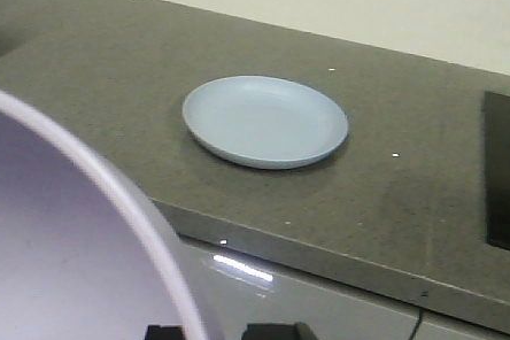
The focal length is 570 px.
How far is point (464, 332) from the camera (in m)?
0.63
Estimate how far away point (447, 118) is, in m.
0.88
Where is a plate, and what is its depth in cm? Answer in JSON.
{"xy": [255, 121], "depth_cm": 80.3}
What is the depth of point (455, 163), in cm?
78.2
